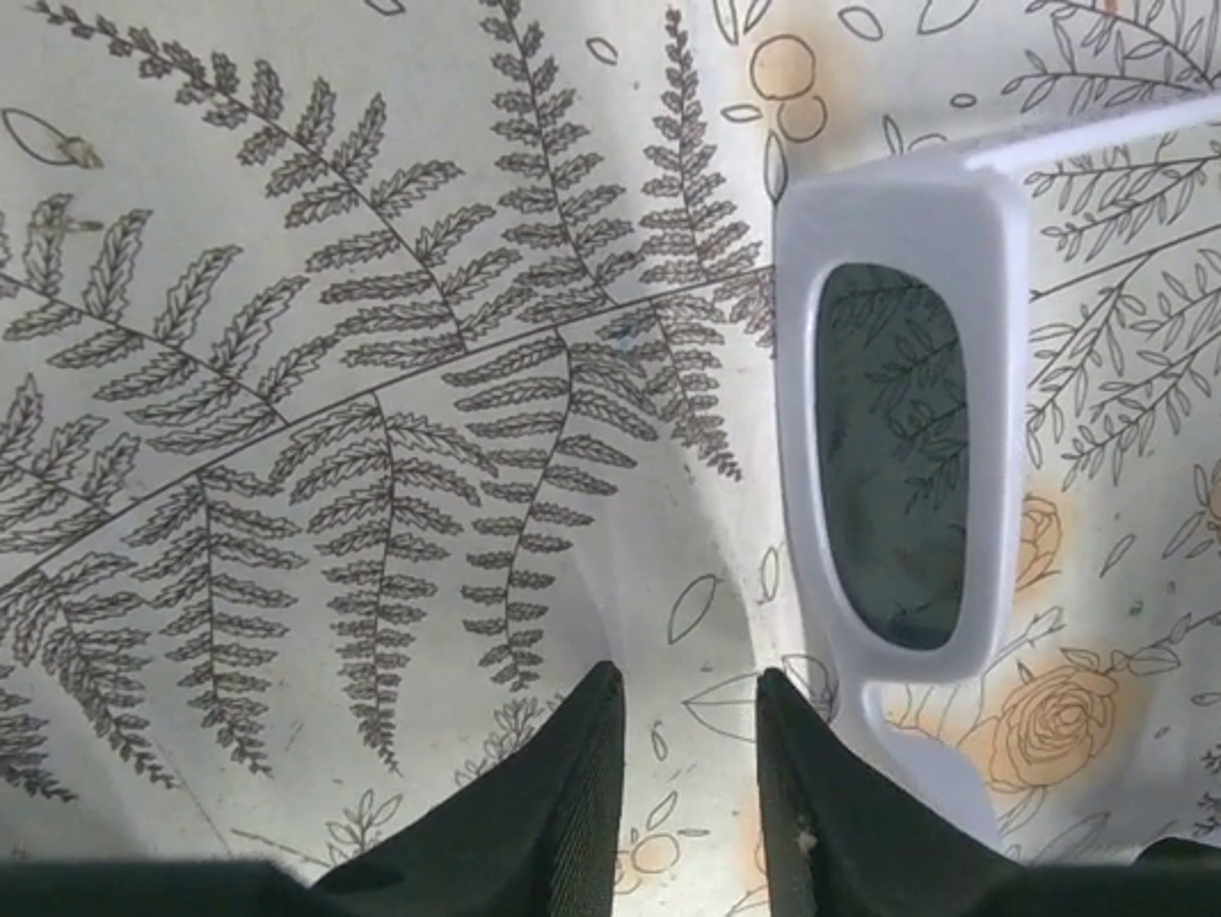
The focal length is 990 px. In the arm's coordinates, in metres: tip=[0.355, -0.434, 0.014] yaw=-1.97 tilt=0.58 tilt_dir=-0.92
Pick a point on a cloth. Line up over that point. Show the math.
Cloth: at (254, 314)
Spot straight below the gripper: (681, 665)
Gap right in the image ~ -0.054 m
Gap up in the image ~ 0.056 m
Image right, in the arm's axes = (cos(yaw), sin(yaw)) = (cos(-1.97), sin(-1.97)) = (-0.389, -0.921)
Image up, in the arm's axes = (-sin(yaw), cos(yaw)) = (0.921, -0.389)
Move = gap right * image right + gap up * image up = -0.054 * (-0.389, -0.921) + 0.056 * (0.921, -0.389) = (0.073, 0.028) m
Goal = tip + move = (0.355, -0.434) + (0.073, 0.028) = (0.428, -0.406) m
Length of the move = sqrt(0.073**2 + 0.028**2) = 0.078 m
Lined up before moving (within 0.02 m)? 0.078 >= 0.02, so no
